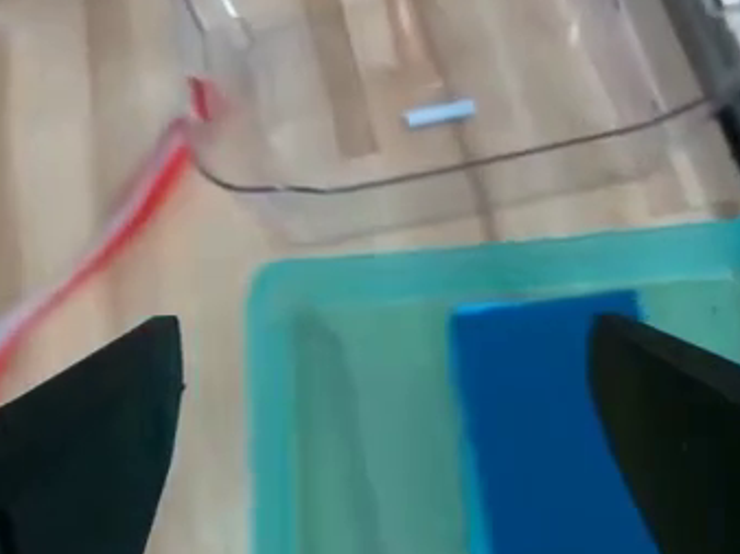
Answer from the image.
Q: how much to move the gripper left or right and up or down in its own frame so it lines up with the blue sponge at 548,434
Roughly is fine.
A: 6 cm right and 8 cm down
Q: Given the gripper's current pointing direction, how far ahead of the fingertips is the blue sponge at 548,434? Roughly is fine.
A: approx. 9 cm
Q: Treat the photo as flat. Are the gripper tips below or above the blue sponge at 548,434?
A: above
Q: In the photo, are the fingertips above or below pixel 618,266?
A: below
